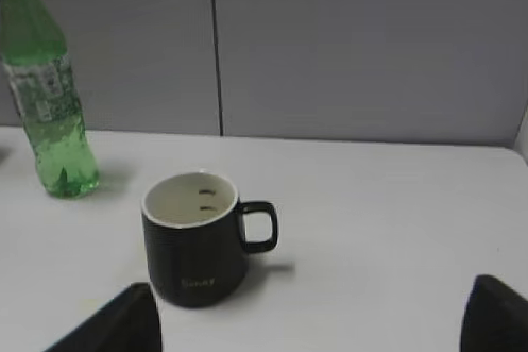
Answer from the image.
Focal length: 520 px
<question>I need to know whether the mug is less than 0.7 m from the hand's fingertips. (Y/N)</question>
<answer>Y</answer>
